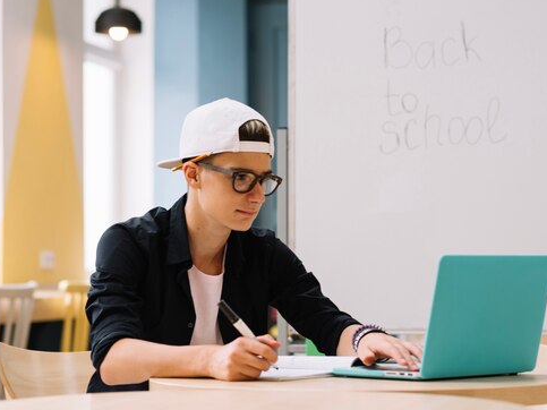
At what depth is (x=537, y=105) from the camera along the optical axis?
327 centimetres

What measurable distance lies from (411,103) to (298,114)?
0.33m

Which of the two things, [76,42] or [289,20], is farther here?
[76,42]

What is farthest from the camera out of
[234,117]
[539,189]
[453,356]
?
[539,189]

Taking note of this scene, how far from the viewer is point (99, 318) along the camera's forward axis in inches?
75.7

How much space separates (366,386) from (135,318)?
1.65 feet

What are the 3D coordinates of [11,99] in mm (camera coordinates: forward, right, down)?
(5793, -1307, -529)

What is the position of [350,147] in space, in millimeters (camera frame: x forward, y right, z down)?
(3333, 222, -165)

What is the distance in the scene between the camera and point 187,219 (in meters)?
2.14

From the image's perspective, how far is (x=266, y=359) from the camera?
5.42ft

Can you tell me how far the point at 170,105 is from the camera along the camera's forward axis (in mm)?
7626

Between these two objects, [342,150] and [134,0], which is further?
[134,0]

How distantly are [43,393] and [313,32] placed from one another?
1.58m

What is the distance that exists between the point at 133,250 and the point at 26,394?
0.34m

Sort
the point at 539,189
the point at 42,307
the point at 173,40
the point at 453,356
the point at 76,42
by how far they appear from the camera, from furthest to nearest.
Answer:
the point at 173,40 → the point at 76,42 → the point at 42,307 → the point at 539,189 → the point at 453,356

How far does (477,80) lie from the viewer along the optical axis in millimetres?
3310

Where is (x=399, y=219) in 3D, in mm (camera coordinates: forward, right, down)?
(3314, 361, 41)

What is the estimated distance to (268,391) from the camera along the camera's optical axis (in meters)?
1.47

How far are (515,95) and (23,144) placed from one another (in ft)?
10.8

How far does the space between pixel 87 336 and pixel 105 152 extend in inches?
86.0

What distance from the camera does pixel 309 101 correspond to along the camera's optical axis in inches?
132

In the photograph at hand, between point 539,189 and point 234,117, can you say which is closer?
point 234,117

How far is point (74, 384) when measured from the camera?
7.37 ft
